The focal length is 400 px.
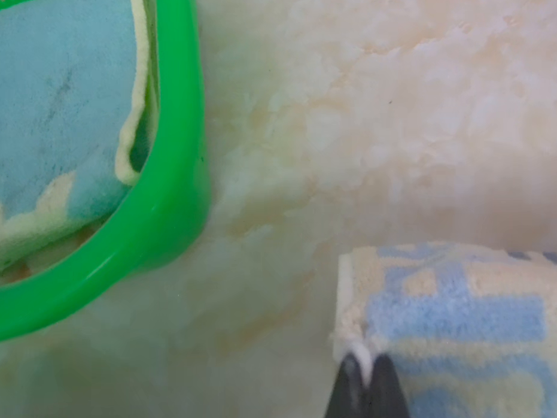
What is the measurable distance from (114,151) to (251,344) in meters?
0.107

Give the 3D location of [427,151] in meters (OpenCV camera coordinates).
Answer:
(0.084, -0.030, 0.214)

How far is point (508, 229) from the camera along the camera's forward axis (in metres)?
0.191

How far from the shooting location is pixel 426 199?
208 millimetres

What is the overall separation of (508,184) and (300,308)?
12.5 cm

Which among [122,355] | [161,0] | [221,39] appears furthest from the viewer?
[221,39]

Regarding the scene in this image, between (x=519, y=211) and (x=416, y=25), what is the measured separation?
0.419 feet

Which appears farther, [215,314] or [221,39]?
[221,39]

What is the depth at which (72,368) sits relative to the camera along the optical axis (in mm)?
243

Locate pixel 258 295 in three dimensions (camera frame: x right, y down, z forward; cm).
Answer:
(-0.8, 4.0, 22.2)

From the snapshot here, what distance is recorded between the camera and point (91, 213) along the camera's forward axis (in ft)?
0.633

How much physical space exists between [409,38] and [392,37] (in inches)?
0.45

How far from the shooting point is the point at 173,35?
15.8 centimetres

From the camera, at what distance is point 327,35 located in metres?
0.255

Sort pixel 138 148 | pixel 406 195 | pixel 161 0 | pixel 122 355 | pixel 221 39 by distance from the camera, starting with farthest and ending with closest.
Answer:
pixel 221 39 > pixel 122 355 > pixel 406 195 > pixel 138 148 > pixel 161 0

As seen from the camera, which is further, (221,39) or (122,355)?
(221,39)

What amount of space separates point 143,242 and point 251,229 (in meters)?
0.097

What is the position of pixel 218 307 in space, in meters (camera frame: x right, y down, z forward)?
(-0.028, 0.046, 0.227)

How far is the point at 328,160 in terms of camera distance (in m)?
0.231

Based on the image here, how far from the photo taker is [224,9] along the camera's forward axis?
0.285 metres

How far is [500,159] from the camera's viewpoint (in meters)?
0.200

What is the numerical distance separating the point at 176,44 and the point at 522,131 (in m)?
0.180
